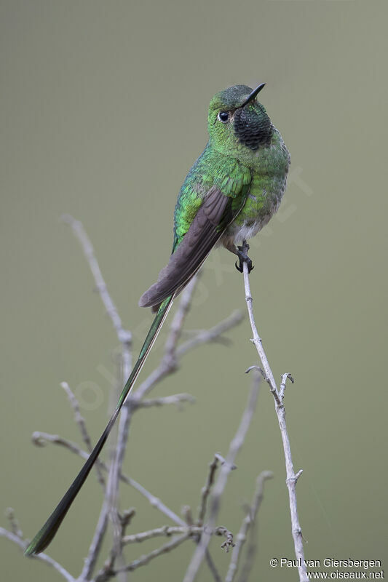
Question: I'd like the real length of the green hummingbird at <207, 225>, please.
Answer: 170 mm

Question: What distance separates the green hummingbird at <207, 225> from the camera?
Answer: 308 mm

